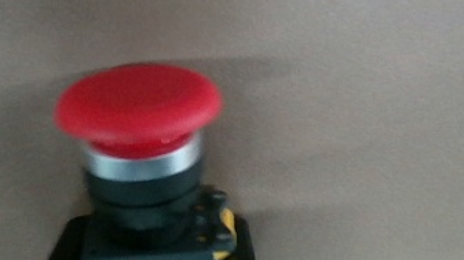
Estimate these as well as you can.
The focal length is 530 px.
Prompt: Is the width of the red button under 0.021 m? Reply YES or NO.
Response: NO

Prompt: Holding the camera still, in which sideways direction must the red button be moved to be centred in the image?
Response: Right

